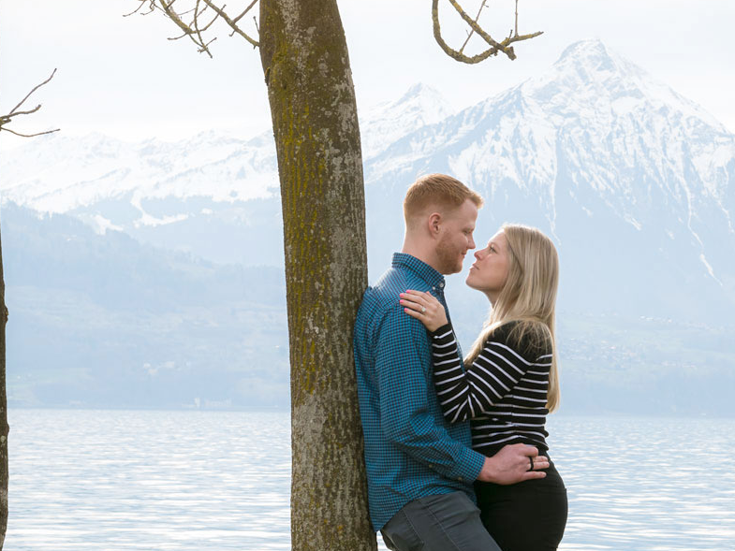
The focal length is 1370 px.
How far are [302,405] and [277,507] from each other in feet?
178

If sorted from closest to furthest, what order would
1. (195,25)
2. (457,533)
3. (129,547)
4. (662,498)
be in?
(457,533) → (195,25) → (129,547) → (662,498)

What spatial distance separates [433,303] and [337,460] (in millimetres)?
757

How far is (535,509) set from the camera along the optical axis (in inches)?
212

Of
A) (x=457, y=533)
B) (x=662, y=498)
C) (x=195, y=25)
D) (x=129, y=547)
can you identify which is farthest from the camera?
(x=662, y=498)

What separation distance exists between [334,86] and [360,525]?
1792mm

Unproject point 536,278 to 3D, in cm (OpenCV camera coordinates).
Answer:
(68, 1, 549)

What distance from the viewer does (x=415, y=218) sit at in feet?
18.2

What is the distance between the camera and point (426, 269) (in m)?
5.56

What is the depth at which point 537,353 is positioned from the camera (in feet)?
17.7

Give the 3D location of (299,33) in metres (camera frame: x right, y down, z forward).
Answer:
(-0.27, -0.99, 5.69)

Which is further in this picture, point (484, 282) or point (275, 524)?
point (275, 524)

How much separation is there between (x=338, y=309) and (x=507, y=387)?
2.55ft

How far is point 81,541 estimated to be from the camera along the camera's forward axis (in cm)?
4250

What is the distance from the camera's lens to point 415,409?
5.25 m

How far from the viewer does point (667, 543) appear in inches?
1779

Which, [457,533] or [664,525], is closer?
[457,533]

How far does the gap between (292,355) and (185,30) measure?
8.02 feet

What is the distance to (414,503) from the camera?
530 cm

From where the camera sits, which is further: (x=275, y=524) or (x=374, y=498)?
(x=275, y=524)

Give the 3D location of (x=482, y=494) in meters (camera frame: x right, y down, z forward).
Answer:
(0.46, 0.88, 5.46)

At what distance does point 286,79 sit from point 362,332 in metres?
1.09

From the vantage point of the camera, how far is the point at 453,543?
17.1 feet
